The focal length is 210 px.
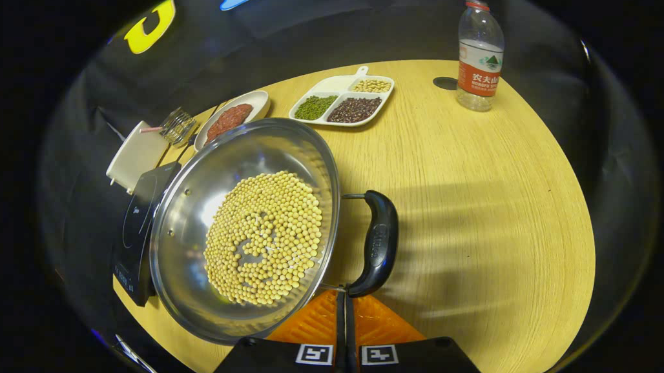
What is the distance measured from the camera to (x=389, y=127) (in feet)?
0.92

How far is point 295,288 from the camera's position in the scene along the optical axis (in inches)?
6.93

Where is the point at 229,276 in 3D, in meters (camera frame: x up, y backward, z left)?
(-0.120, -0.207, 0.126)

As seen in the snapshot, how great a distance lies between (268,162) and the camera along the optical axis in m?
0.27

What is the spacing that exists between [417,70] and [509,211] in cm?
37.3

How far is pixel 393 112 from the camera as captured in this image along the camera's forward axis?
0.971ft

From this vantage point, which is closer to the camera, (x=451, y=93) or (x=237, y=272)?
(x=237, y=272)

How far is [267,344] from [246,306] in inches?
6.18

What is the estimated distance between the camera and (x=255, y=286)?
0.19 metres

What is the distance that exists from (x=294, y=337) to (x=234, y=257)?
7.04 inches

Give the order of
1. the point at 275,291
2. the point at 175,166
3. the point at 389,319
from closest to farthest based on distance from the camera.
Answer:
the point at 389,319, the point at 275,291, the point at 175,166

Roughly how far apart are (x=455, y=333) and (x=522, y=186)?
0.648 ft

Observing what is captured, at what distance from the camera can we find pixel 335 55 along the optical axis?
1.428 ft

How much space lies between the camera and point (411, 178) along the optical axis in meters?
0.22

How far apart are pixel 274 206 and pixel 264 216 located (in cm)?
1.9

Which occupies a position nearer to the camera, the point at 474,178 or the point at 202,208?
the point at 474,178

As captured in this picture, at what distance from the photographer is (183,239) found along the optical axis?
24.6 centimetres

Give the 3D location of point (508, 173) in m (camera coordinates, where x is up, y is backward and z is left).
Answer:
(0.024, -0.182, -0.210)

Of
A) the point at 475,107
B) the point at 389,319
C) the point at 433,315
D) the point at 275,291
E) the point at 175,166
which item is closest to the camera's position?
the point at 389,319

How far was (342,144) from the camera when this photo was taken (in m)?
0.29

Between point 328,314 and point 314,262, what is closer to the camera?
point 328,314

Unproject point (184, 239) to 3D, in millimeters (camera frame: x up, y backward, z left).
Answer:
(-85, -246, 225)

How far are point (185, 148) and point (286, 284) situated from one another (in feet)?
1.78
